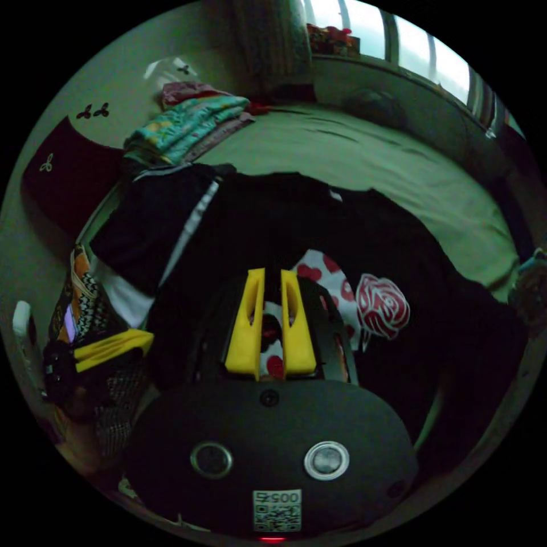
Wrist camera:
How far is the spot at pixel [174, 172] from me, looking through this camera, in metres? 0.296 metres.
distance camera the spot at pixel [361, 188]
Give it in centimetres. 33.0 centimetres.
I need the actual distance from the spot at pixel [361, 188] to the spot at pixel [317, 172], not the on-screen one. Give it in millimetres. 123 millimetres.
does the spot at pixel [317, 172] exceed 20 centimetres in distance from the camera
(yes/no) Yes.
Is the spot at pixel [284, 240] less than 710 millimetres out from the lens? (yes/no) Yes.
